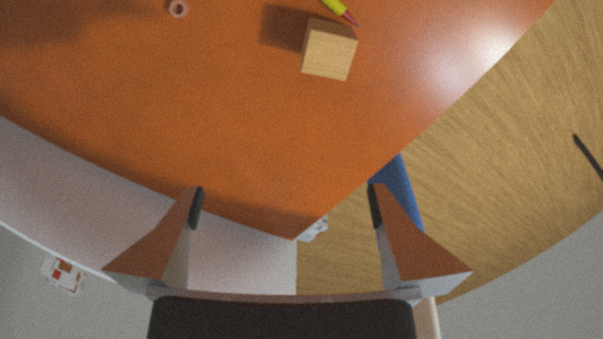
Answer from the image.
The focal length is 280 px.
Compared with the jaws, the cube is off to the right.
Compared with the jaws, the nut is off to the left.
Compared with the jaws, pixel column 223, row 177 is off to the left.
Compared with the jaws, pixel column 497, row 18 is off to the right.
Compared with the jaws, pixel column 239, row 103 is off to the left.
The approach depth from the fingertips to the cube is about 11.6 cm.
